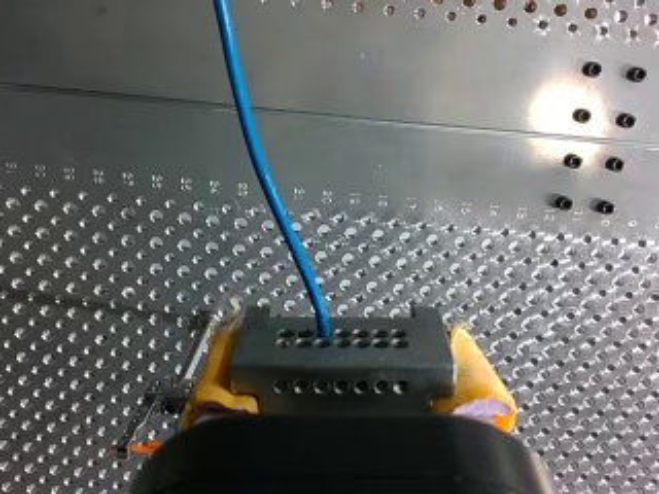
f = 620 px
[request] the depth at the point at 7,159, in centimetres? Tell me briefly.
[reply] In this image, the depth of the point at 7,159 is roughly 43.2cm.
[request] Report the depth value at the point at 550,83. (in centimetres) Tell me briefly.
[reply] The estimated depth of the point at 550,83 from the camera is 41.8cm.
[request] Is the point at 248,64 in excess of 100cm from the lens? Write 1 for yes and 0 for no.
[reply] 0
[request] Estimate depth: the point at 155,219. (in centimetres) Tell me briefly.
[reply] The point at 155,219 lies at roughly 44.5cm from the camera.
